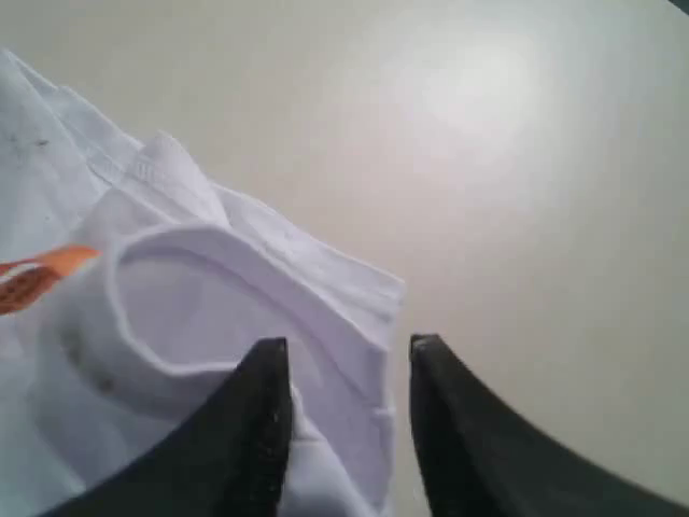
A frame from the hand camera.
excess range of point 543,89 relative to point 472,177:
64 millimetres
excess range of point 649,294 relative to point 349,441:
95 millimetres
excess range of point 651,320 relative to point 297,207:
43 millimetres
